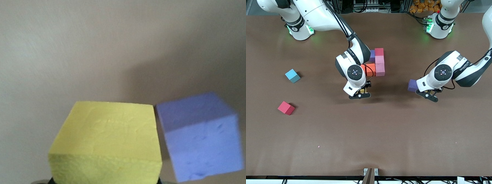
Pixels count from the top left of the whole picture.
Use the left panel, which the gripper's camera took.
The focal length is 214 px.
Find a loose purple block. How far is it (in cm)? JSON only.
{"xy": [200, 138], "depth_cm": 18.5}
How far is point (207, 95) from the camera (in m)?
0.227
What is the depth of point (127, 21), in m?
0.210
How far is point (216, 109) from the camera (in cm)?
19.5
